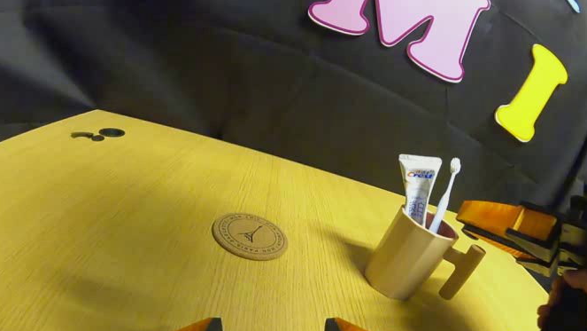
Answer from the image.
Estimate the camera's range to the wooden table at (68,253). Roughly is fine. Spell it out.
Seven inches.
At what distance from the camera does the white toothpaste tube at (420,182) appear? Roughly is fine. Spell it out.
Twelve inches.
From where this photo was taken, how far away is the round brown coaster at (249,236)? Roughly is fine. Spell it out.
Twelve inches.
Which is the far one, the spot at (475,18) or the beige cup at (403,262)?
The spot at (475,18).
